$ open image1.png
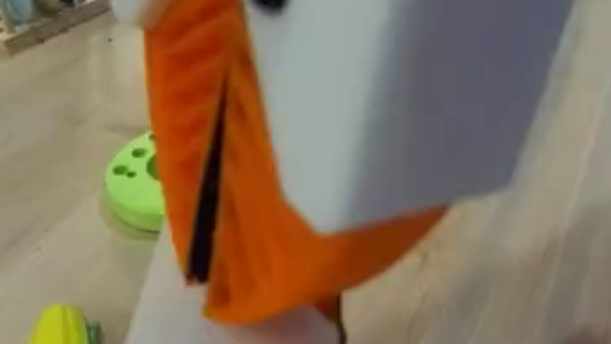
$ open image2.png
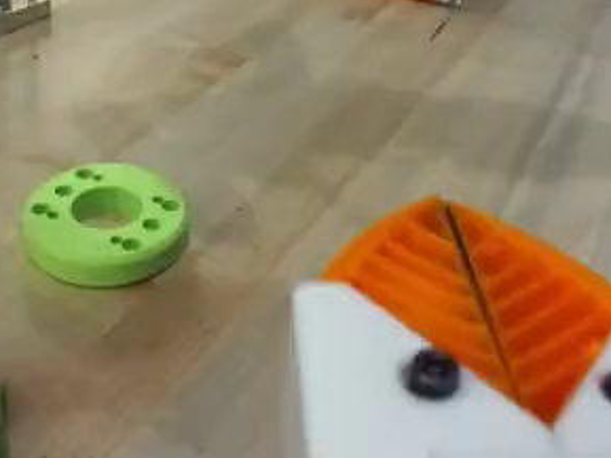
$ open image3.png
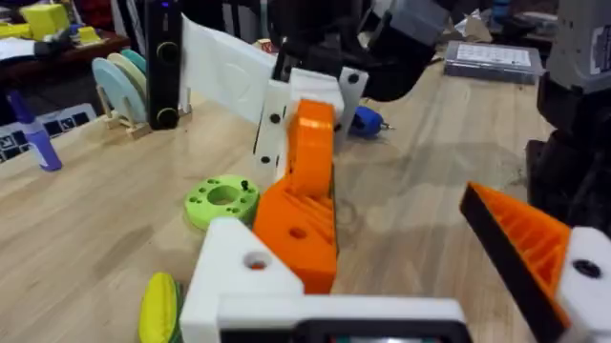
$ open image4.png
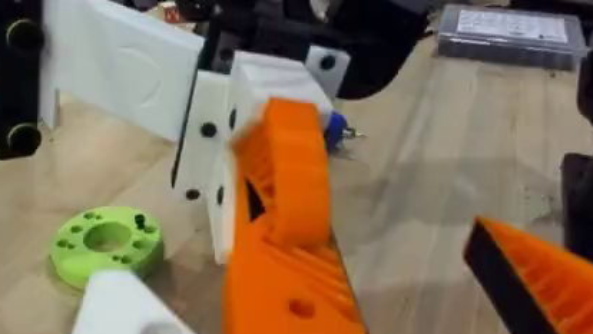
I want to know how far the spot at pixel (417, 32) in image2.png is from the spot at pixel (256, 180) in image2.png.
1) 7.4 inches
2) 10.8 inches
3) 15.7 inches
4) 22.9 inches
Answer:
2
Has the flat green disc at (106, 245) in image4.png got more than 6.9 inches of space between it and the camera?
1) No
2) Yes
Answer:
2
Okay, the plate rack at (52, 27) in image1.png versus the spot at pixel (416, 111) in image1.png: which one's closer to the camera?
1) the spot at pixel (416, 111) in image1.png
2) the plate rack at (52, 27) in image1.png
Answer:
1
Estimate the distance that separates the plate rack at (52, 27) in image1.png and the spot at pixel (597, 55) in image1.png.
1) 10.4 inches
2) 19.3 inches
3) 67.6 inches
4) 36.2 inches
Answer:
2
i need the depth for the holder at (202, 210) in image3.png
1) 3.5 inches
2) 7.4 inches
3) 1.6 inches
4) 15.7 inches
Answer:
4
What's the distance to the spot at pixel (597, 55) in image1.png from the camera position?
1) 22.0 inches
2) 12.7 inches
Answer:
1
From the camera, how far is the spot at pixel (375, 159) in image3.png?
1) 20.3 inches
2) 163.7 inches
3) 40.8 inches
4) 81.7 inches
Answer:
1
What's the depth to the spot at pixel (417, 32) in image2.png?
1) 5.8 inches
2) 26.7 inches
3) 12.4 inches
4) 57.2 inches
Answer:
2
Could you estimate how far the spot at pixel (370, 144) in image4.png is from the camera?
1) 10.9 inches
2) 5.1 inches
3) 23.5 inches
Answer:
3
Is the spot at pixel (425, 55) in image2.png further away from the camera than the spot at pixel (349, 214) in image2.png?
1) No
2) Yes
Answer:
2
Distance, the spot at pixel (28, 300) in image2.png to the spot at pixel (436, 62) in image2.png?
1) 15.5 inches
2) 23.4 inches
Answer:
1
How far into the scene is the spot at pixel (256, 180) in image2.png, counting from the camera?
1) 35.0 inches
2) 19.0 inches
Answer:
2
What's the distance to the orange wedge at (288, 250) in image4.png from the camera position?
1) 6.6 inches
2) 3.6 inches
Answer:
1
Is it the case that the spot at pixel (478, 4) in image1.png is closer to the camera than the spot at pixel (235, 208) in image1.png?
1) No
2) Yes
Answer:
2
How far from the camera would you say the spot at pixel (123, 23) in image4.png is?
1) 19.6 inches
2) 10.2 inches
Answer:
2
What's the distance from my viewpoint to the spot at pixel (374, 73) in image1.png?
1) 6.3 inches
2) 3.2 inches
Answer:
2
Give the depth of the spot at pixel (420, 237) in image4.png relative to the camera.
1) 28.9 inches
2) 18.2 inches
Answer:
2
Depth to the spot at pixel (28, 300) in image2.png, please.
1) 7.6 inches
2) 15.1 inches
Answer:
2
